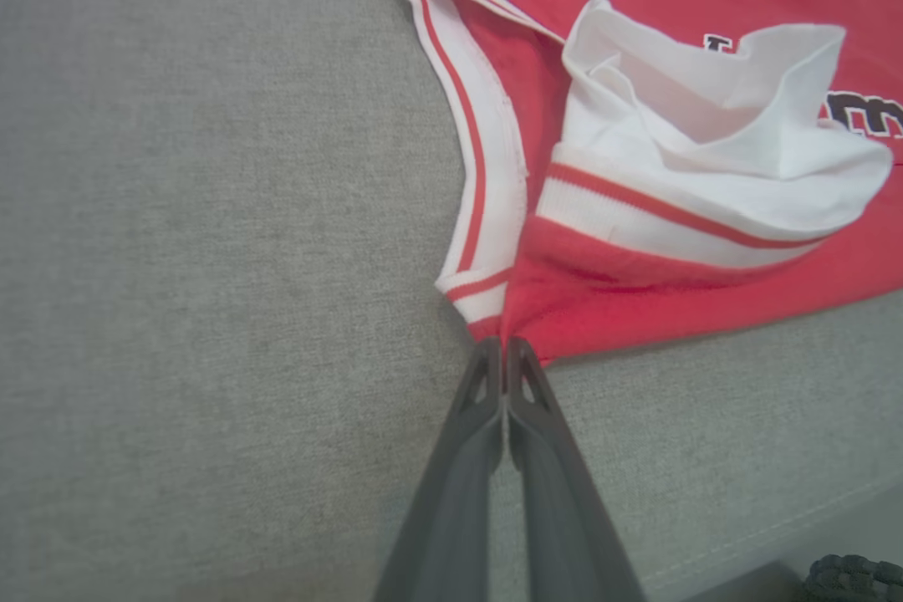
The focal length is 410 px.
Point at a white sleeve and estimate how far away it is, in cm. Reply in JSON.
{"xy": [703, 174], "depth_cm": 11.3}
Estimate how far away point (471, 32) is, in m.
0.17
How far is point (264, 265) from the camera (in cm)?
12.1
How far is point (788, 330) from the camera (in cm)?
17.6
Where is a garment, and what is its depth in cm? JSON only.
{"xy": [659, 257], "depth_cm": 11.2}
